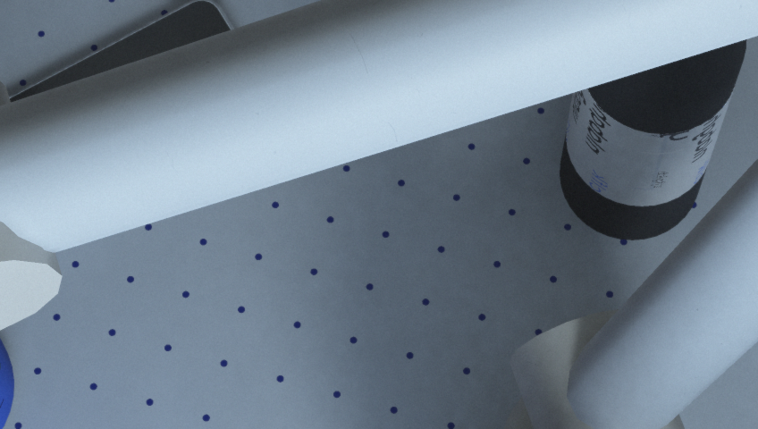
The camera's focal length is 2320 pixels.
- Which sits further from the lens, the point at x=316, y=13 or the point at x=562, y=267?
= point at x=562, y=267
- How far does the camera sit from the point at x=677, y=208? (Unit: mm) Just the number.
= 960
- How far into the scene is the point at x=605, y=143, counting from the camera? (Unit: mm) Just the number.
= 898
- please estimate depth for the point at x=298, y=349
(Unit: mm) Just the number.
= 963
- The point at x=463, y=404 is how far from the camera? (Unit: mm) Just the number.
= 954
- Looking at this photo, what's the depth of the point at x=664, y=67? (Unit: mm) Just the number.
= 835
